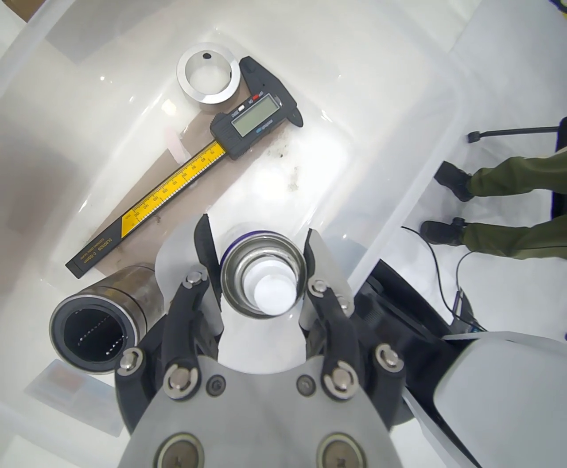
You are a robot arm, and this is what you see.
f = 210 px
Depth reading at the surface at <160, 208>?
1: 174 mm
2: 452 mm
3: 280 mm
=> 1
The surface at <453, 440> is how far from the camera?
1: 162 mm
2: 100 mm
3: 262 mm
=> 3
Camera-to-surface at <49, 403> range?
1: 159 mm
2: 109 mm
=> 2
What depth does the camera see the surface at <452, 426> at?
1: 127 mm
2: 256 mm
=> 2
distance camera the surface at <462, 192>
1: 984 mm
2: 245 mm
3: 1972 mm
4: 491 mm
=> 1
